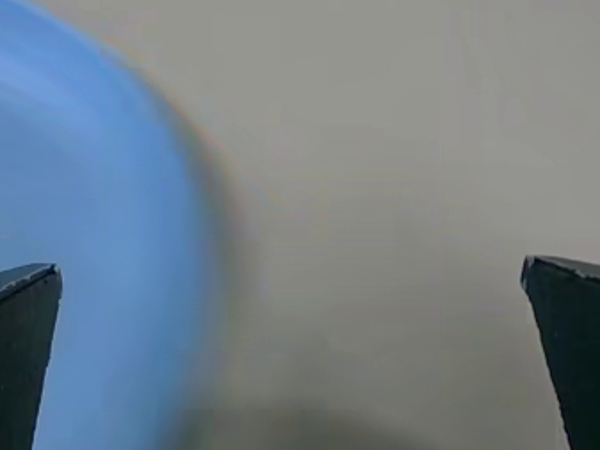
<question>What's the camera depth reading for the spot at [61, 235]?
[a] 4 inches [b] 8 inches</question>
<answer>[b] 8 inches</answer>
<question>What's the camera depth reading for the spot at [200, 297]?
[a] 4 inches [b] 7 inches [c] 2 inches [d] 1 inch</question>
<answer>[b] 7 inches</answer>
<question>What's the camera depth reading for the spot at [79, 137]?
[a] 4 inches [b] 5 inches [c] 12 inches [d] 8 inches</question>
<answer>[d] 8 inches</answer>
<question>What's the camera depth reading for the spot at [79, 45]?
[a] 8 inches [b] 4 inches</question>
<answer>[a] 8 inches</answer>
